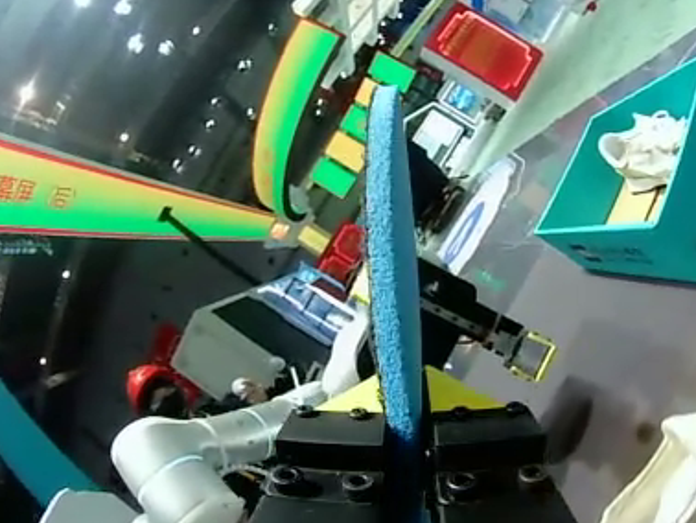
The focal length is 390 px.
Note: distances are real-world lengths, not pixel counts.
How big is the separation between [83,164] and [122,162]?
3.333 feet

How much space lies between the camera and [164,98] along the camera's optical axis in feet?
19.023

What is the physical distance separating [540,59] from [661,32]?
463.0cm

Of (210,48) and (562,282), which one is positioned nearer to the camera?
(562,282)

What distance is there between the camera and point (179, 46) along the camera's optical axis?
5320 mm

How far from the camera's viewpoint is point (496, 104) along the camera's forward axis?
6954mm

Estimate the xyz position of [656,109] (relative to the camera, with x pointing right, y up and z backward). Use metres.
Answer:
(0.530, 0.260, -0.485)

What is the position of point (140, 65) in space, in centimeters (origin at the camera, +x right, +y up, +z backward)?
(-338.5, 291.6, -495.4)

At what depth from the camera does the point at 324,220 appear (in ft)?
28.807

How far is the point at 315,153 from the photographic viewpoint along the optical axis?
8373 millimetres

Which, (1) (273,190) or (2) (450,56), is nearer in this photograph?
(2) (450,56)

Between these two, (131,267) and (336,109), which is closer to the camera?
(131,267)

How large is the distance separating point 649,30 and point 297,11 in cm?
646.8

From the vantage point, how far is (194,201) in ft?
24.067

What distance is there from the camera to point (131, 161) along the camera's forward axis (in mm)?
5974

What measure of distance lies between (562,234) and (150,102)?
674.6 cm

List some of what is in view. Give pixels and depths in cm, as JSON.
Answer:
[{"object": "shoe", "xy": [667, 503], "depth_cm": 20.5}, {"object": "insole", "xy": [391, 284], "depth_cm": 8.8}]

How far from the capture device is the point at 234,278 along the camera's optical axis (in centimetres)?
796.8
